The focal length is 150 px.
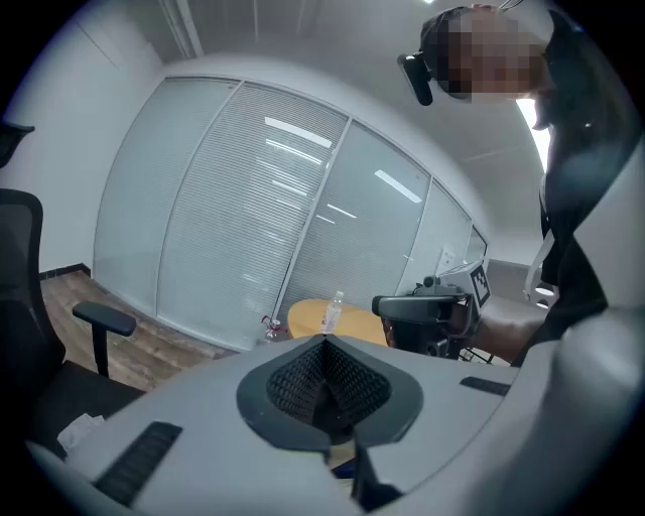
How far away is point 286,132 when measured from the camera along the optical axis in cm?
105.6

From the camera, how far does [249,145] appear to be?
1.003 metres

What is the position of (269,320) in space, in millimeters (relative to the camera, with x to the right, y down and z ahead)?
(-417, 477, 1108)

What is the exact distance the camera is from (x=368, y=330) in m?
0.905

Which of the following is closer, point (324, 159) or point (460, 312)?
point (460, 312)

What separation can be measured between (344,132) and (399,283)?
1.577 m

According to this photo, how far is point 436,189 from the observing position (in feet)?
4.769

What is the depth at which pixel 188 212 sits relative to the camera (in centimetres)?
95.9

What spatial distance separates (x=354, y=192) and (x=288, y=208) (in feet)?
1.897

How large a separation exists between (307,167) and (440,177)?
5.261 ft

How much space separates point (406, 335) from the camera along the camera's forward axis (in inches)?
7.61

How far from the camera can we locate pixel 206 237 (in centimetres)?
102.6

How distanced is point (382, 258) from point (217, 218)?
4.825 feet

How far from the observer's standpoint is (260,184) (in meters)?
1.077

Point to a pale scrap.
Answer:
(82, 433)

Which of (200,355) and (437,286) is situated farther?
(200,355)

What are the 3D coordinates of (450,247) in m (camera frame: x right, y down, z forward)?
(1.640, -0.164, 1.610)

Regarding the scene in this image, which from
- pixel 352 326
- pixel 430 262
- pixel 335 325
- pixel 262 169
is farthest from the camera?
pixel 430 262
